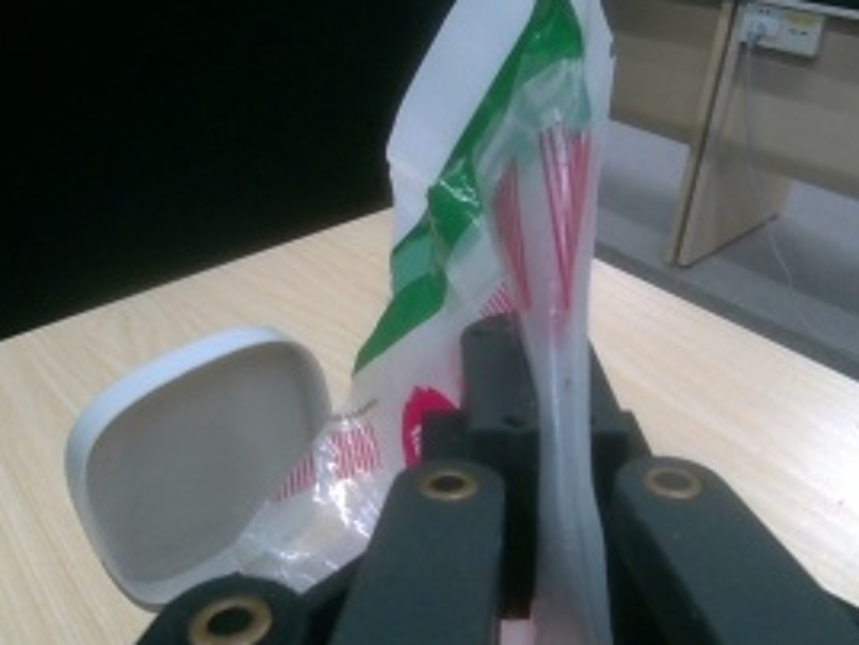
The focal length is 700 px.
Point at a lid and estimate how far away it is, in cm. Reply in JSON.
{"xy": [193, 439], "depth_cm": 18.8}
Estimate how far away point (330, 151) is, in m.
0.897
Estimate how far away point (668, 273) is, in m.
1.978
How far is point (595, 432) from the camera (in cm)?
8.1
